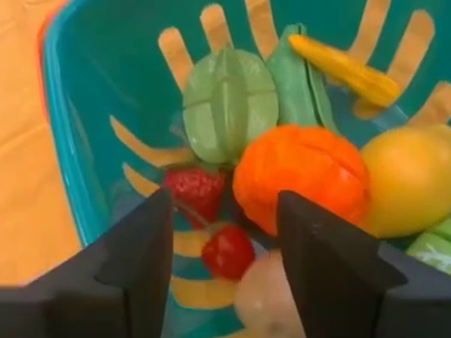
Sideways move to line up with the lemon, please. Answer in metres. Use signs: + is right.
+0.08
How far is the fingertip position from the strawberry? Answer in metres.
0.09
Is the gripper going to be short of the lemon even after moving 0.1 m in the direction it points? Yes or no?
No.
